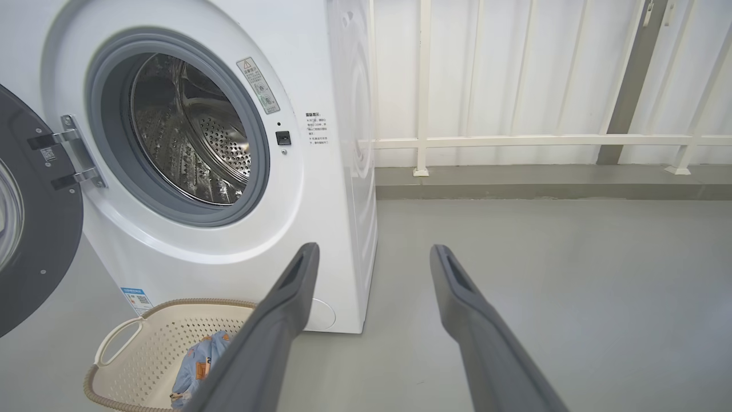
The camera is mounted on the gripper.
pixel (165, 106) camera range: 61 centimeters
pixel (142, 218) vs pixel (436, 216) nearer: Pixel (142, 218)
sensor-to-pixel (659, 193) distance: 102 centimeters
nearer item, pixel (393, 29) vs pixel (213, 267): Pixel (213, 267)
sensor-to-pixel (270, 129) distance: 44 centimeters
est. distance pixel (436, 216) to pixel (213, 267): 77 centimeters
